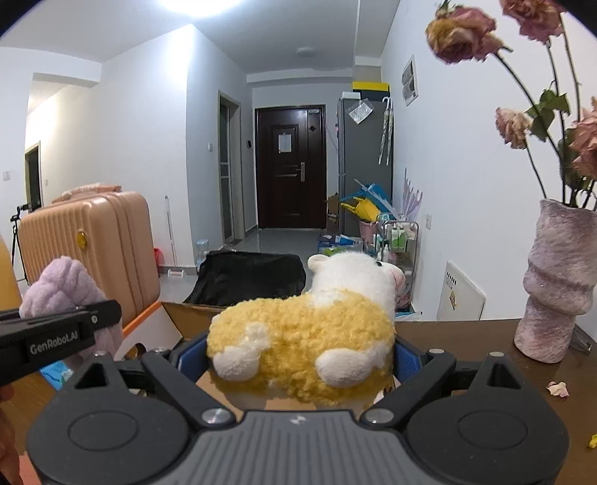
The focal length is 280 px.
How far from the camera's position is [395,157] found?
2.415m

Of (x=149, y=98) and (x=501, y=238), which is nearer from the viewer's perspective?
(x=501, y=238)

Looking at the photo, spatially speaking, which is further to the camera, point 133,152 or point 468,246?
point 133,152

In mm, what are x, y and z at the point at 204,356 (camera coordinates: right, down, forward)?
(-41, 38, 112)

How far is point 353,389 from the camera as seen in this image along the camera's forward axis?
3.90 inches

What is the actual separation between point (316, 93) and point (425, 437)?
185.55 inches

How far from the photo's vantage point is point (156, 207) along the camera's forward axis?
8.251 feet

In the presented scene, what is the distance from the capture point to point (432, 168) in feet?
4.714

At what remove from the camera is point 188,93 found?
2.170m

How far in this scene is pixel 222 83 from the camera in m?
2.867

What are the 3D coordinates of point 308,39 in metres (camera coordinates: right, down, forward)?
(0.107, -2.773, 2.500)

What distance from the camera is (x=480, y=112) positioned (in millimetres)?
780

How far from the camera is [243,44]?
8.430 feet

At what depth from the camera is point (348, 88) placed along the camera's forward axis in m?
3.694

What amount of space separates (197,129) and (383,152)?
191.5cm

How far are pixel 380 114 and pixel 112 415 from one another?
9.726 ft

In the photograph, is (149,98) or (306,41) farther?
(306,41)

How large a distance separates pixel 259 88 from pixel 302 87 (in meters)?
0.718

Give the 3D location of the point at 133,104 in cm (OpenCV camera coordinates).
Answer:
(-175.5, -174.1, 216.5)

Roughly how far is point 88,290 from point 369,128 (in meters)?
2.845

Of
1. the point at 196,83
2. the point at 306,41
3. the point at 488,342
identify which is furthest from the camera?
the point at 306,41

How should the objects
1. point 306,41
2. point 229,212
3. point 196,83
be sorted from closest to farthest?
point 196,83, point 306,41, point 229,212

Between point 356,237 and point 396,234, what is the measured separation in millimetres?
1123
